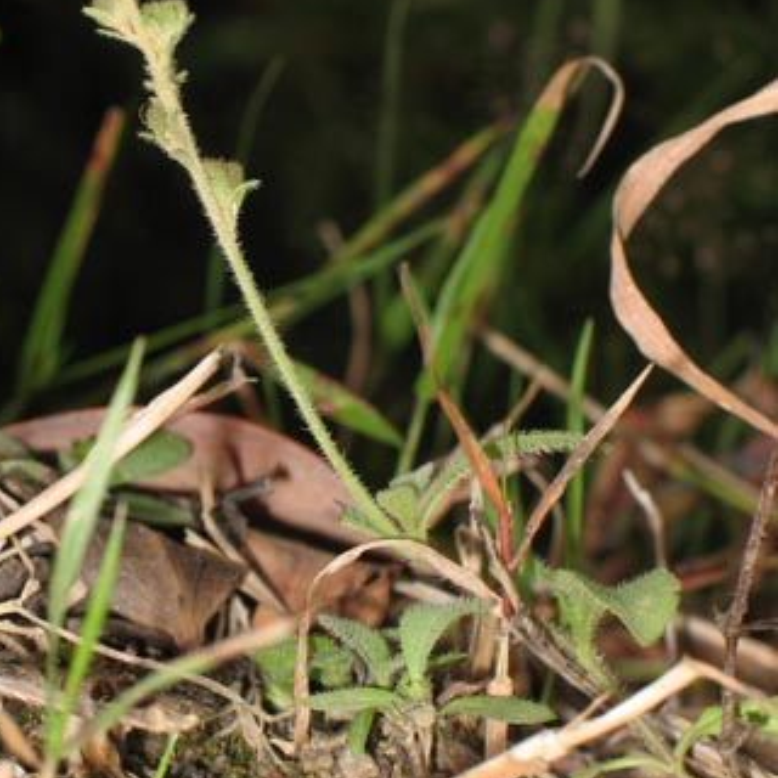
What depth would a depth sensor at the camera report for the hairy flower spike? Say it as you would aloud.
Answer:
Twenty-eight centimetres.
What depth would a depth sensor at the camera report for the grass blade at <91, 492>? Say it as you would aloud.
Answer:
Twenty-seven centimetres.
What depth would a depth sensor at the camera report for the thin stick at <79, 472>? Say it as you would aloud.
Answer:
Twenty-nine centimetres.
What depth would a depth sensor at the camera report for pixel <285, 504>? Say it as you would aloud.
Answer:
Thirty-three centimetres.
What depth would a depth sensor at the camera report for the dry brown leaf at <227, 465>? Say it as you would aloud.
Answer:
Thirty-three centimetres.
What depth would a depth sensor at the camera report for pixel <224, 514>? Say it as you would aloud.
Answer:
Thirty-two centimetres.
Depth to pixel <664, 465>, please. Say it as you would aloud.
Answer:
Forty centimetres.
